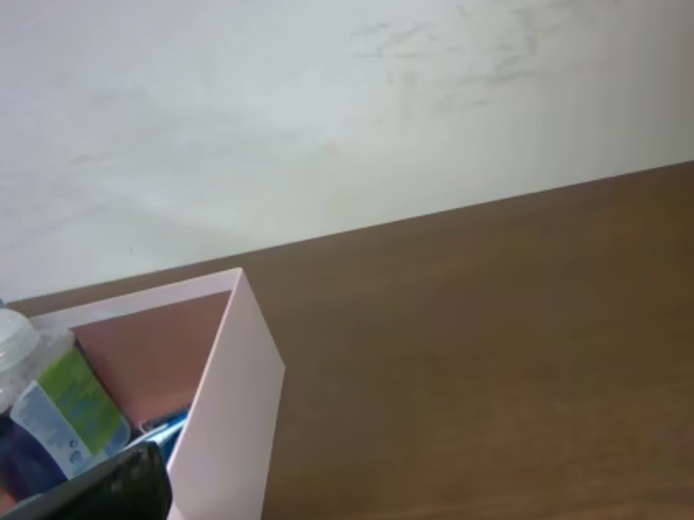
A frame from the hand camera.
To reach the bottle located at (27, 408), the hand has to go left.
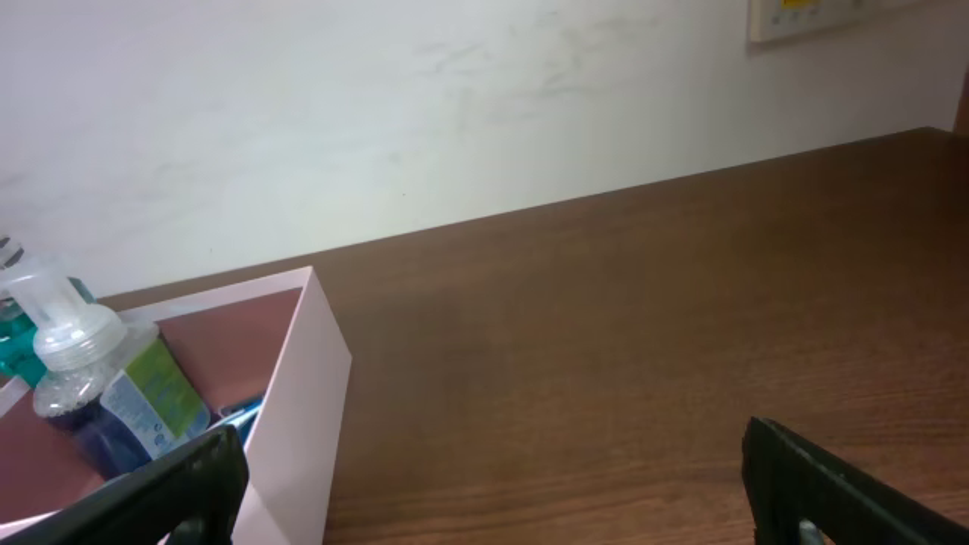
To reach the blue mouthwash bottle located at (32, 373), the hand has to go left.
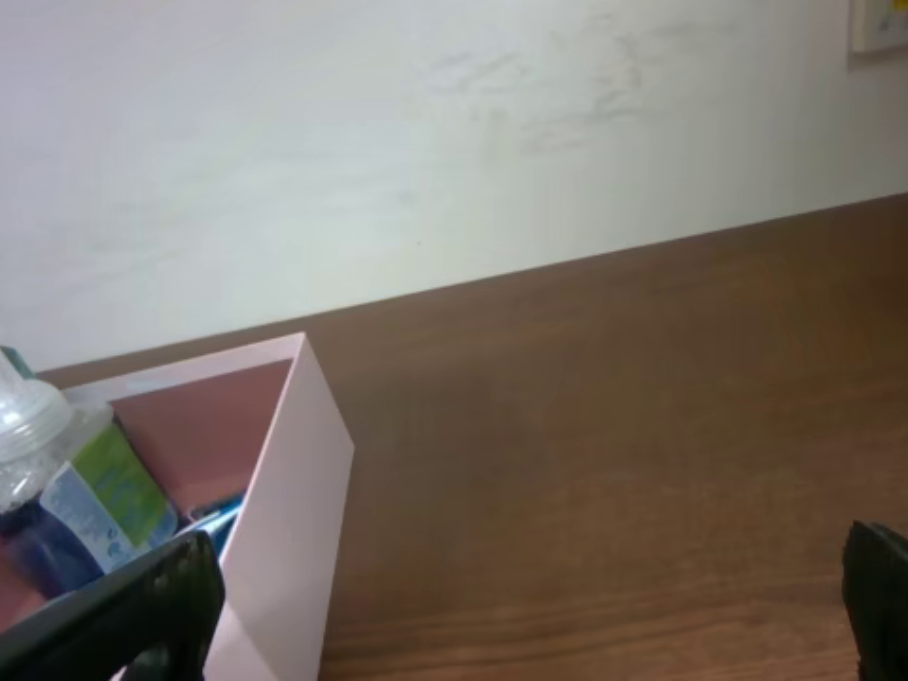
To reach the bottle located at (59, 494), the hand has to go left.
